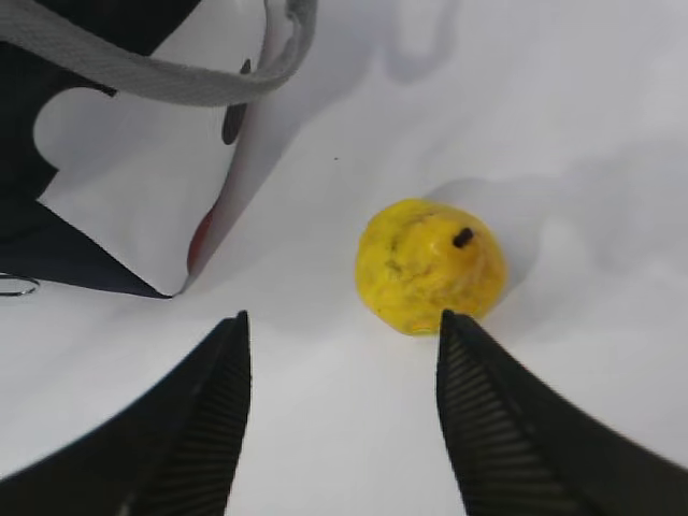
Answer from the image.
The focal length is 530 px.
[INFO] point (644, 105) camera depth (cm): 31.2
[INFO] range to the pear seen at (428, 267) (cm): 22.4
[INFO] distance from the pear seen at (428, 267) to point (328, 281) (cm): 10.0
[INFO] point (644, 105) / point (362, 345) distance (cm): 21.6
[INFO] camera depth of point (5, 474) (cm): 32.4
